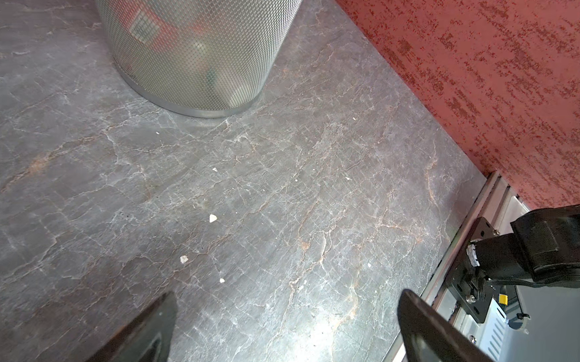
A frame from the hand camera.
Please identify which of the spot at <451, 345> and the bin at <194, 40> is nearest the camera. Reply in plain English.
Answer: That would be the spot at <451, 345>.
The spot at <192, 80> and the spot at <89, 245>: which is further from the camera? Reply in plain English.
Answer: It would be the spot at <192, 80>.
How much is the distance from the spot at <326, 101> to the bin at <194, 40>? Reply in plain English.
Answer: They're about 27.2cm apart.
